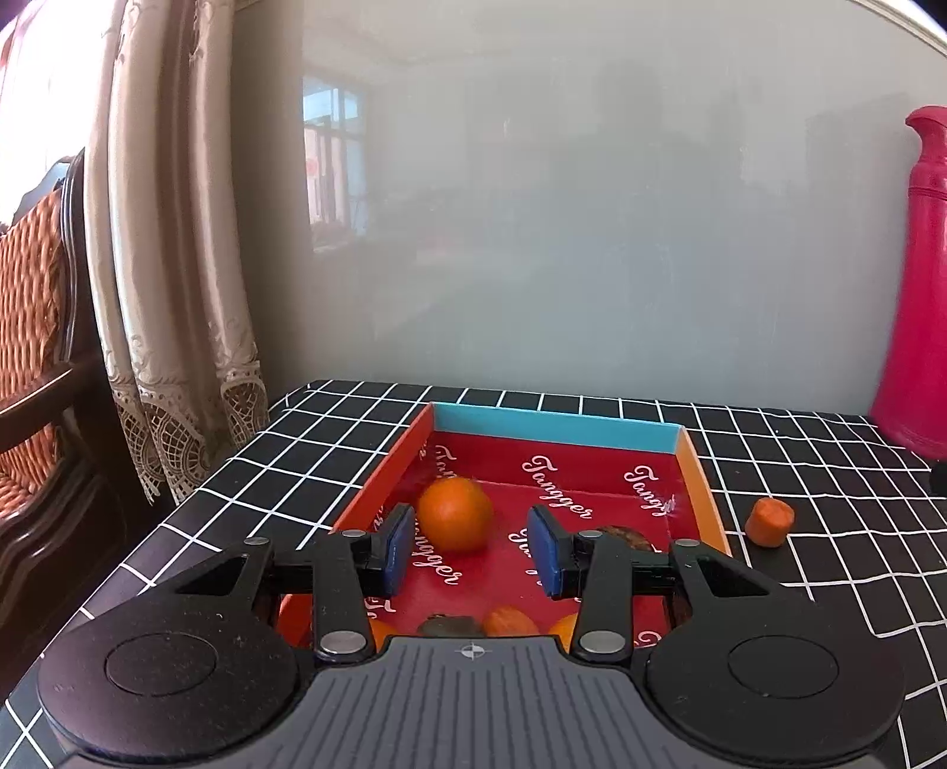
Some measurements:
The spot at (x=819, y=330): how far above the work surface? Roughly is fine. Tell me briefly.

It's 3 inches up.

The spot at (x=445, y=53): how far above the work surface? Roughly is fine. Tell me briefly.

Its height is 14 inches.

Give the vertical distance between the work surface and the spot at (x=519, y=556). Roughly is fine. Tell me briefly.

Its height is 0 inches.

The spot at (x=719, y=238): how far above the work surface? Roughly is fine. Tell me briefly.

Its height is 7 inches.

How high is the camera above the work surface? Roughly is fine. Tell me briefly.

It's 7 inches up.

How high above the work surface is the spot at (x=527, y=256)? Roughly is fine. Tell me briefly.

It's 5 inches up.

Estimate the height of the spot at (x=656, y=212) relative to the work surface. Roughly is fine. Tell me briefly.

It's 7 inches up.

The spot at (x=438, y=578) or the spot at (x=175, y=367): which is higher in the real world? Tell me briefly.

It's the spot at (x=175, y=367).

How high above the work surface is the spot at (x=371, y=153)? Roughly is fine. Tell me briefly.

It's 10 inches up.

